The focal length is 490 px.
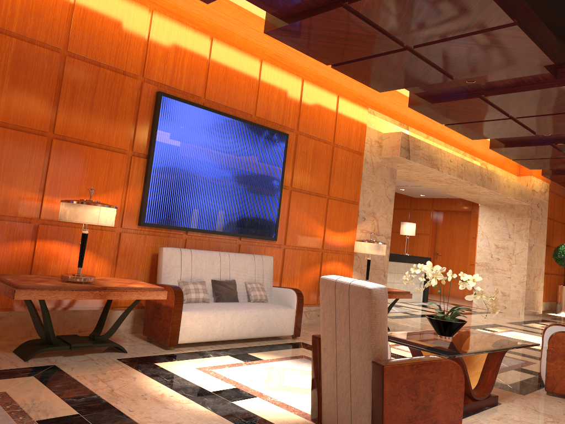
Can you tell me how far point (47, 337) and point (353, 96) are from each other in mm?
5580

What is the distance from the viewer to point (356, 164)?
7771 millimetres

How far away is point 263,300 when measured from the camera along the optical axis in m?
5.71

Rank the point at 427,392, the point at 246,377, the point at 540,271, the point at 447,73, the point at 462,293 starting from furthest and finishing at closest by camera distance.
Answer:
the point at 462,293 > the point at 540,271 > the point at 447,73 > the point at 246,377 > the point at 427,392

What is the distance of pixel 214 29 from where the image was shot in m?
5.85

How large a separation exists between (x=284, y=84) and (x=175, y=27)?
1.76 meters

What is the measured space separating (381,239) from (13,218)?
18.9 feet

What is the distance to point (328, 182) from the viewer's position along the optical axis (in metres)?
7.33

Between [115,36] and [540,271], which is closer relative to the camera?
[115,36]

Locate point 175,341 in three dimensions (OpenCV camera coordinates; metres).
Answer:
(-1.01, 1.41, 4.62)

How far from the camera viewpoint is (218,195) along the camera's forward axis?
581cm

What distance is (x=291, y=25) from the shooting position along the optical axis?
193 inches

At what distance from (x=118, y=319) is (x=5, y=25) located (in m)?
2.75

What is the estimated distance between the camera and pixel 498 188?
10933 mm

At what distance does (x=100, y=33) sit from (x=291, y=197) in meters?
3.16

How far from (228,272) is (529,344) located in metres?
3.10

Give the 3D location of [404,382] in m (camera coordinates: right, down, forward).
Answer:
(0.62, 0.97, 2.51)

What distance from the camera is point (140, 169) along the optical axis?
16.9ft

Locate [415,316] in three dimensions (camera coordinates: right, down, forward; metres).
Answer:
(2.57, 2.38, 9.43)

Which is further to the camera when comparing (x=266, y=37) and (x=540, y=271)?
(x=540, y=271)

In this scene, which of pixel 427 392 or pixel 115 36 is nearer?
pixel 427 392

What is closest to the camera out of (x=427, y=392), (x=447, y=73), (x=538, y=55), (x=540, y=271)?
(x=427, y=392)

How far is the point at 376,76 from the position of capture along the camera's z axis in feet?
19.8
